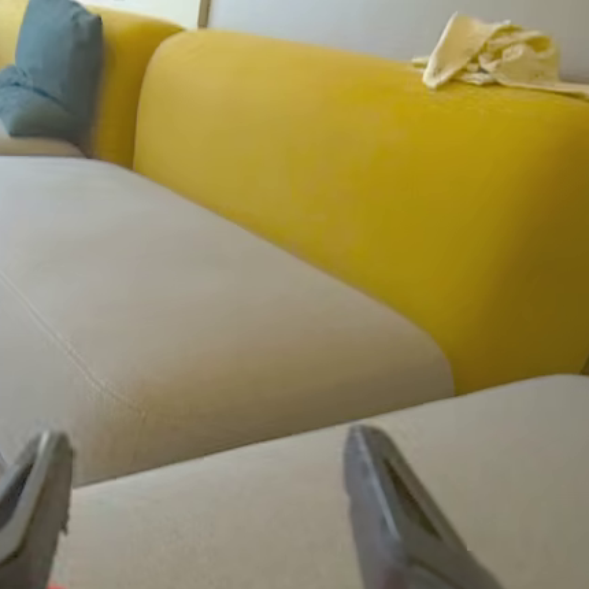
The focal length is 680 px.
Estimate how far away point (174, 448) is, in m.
0.674
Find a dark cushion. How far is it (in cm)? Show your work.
Pixel: (43, 91)
Opposite edges: (25, 136), (86, 9)
Span in pixels = √((86 - 25)² + (136 - 9)²) = 141 px
Real span ≈ 31.2 cm
Distance from the camera = focal length × real span / span in pixels = 680 × 31.2 / 141 = 150.5 cm
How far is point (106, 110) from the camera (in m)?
1.539
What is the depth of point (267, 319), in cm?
84.1
